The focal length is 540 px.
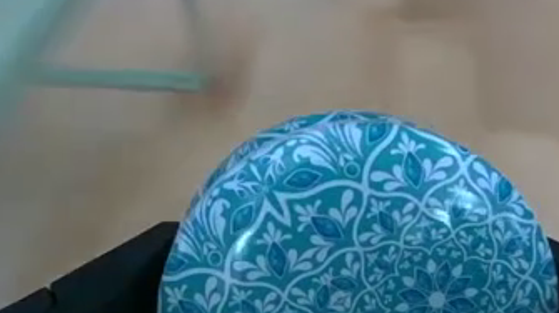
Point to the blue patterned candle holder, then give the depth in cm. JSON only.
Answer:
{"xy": [359, 277], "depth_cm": 7.7}

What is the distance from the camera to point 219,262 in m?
0.078

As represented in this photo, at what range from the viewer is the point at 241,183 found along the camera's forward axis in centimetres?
8.0

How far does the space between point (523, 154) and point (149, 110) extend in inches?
8.61

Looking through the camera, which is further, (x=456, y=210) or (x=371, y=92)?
(x=371, y=92)

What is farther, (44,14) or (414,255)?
(44,14)

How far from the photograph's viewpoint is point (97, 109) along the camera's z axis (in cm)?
34.2

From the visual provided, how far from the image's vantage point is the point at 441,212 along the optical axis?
0.078 m

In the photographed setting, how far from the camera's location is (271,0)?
401 millimetres

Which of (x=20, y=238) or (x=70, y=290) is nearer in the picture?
(x=70, y=290)

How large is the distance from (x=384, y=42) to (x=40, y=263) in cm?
24.5

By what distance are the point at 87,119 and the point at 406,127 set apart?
29.0 centimetres

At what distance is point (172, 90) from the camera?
1.138ft

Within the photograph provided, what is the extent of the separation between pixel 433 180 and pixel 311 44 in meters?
0.295

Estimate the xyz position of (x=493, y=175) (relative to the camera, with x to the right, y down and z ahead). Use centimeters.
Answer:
(3.3, 0.3, 8.2)

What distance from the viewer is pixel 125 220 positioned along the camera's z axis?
0.931 ft

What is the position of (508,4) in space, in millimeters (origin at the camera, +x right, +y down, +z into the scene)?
(159, -106, 370)

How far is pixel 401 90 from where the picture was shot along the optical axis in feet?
1.067
